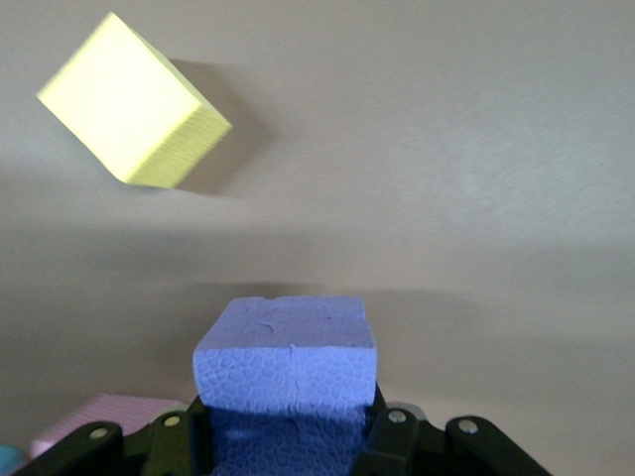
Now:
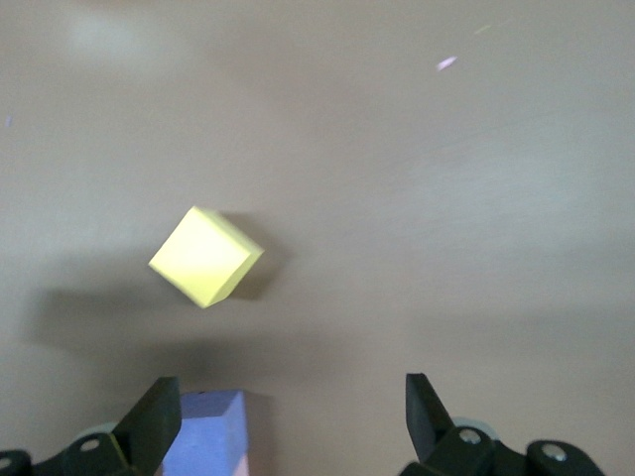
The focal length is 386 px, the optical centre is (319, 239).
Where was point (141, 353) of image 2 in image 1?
[45, 256]
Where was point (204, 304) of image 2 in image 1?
[126, 178]
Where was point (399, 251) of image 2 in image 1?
[434, 145]
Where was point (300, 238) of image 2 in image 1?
[289, 110]
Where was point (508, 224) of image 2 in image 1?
[605, 121]
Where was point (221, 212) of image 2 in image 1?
[176, 60]
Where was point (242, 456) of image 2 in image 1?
hidden
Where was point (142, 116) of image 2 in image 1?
out of view
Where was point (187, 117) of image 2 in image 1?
out of view
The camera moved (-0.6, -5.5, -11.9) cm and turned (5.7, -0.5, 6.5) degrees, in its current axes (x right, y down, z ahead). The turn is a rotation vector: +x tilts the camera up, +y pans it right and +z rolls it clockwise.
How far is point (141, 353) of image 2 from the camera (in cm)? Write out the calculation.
Same point in image 1: (45, 256)
Lens distortion: small
Corrected for the turn = (45, 256) rotated by (-5.7, 0.5, -6.5) degrees = (52, 326)
Disparity in x = 52 − 141 = -89 px
Pixels from centre = 52 − 319 = -267 px
Depth = (focal length × move right − pixels from centre × move ahead) ÷ disparity = (386 × (-0.6) − (-267) × (-11.9)) ÷ (-89) = (-231.6 − 3177.3) ÷ (-89) = -3408.9 ÷ (-89) = 38.3 cm
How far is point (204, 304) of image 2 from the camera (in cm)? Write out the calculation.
Same point in image 1: (126, 178)
Lens distortion: small
Corrected for the turn = (126, 178) rotated by (-5.7, 0.5, -6.5) degrees = (128, 239)
Disparity in x = 128 − 204 = -76 px
Pixels from centre = 128 − 319 = -191 px
Depth = (focal length × move right − pixels from centre × move ahead) ÷ disparity = (386 × (-0.6) − (-191) × (-11.9)) ÷ (-76) = (-231.6 − 2272.9) ÷ (-76) = -2504.5 ÷ (-76) = 33.0 cm
